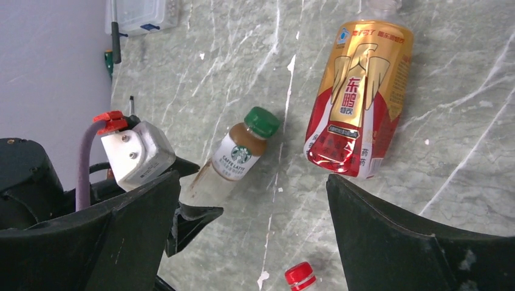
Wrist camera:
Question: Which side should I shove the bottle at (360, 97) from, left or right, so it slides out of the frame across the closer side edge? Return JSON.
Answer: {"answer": "left"}

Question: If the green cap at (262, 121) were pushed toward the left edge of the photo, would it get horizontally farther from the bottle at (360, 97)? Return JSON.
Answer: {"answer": "yes"}

